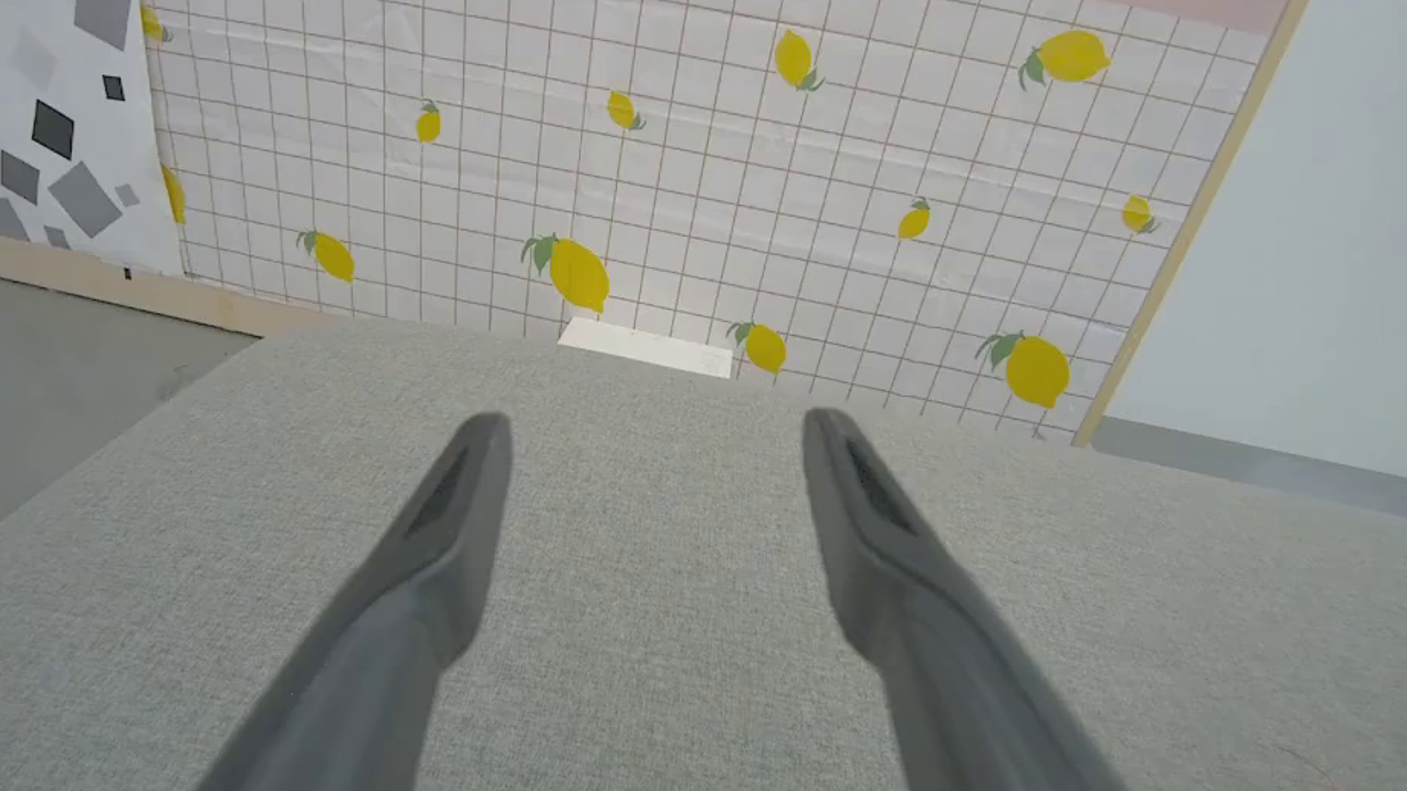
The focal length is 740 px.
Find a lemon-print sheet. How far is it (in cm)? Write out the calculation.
Pixel: (834, 159)
Endpoints: (150, 49), (1177, 233)
Size in pixels = sqrt((1177 - 150)^2 + (233 - 49)^2) = 1043 px
Real size: about 126.6 cm
Distance from the camera = focal length * real size / size in pixels = 740 * 126.6 / 1043 = 89.8 cm
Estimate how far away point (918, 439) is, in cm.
43.2
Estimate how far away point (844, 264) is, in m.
0.912
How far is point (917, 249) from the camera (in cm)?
88.8
